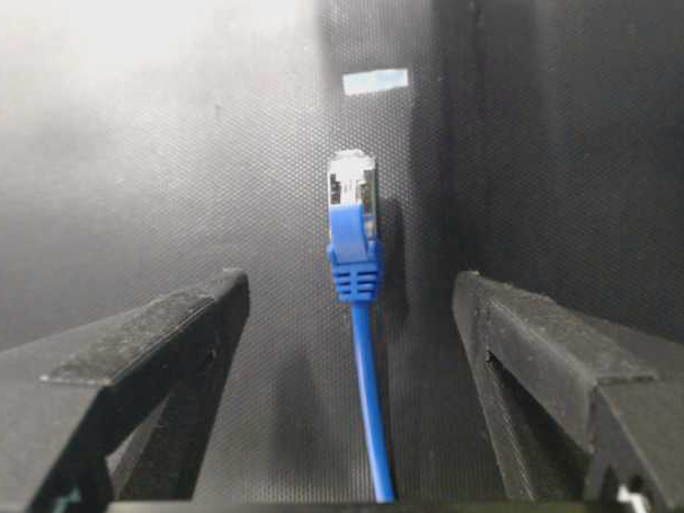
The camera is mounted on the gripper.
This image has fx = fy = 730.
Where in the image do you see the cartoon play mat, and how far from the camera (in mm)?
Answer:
I can't find the cartoon play mat in this picture.
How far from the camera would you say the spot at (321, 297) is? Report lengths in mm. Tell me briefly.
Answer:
About 187 mm from the camera.
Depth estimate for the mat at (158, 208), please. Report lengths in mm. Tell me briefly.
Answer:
I'd estimate 199 mm.
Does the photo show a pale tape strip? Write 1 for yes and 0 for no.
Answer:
1
